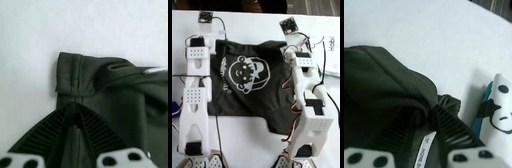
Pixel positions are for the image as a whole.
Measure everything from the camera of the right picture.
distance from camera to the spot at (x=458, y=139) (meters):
0.090
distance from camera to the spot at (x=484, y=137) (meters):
0.161
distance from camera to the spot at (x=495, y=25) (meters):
0.244
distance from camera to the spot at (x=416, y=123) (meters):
0.120
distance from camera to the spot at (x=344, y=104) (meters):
0.155
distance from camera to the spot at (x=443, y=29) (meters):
0.217
